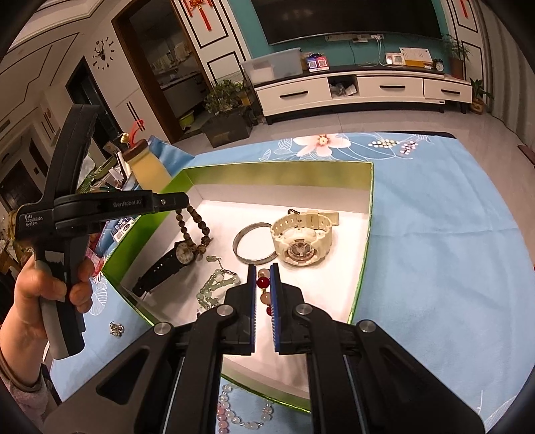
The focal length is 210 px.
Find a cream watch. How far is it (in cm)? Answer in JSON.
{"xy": [301, 235], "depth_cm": 18.3}
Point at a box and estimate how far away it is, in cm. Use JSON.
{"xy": [277, 65], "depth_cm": 130.9}
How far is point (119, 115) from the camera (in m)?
2.15
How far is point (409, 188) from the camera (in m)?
0.23
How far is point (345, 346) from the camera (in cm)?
6.1
